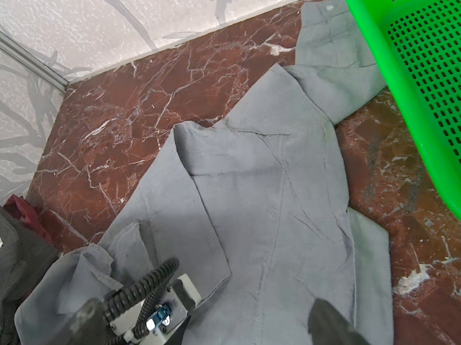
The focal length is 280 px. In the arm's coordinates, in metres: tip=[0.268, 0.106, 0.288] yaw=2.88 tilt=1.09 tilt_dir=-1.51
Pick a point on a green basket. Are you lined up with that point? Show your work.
Green basket: pixel (373, 33)
Spot straight below the gripper: (331, 320)
Gap right in the picture: about 0.116 m
Gap up in the picture: about 0.254 m
Picture right, in the arm's axes = (cos(yaw), sin(yaw)) = (cos(2.88), sin(2.88)) = (-0.966, 0.259)
Picture up, in the arm's axes = (-sin(yaw), cos(yaw)) = (-0.259, -0.966)
Move = gap right * picture right + gap up * picture up = 0.116 * (-0.966, 0.259) + 0.254 * (-0.259, -0.966) = (-0.178, -0.215) m
New position = tip + move = (0.268, 0.106) + (-0.178, -0.215) = (0.090, -0.109) m
Distance to move = sqrt((-0.178)^2 + (-0.215)^2) = 0.279 m
Lined up (within 0.02 m)? 0.279 >= 0.02, so no
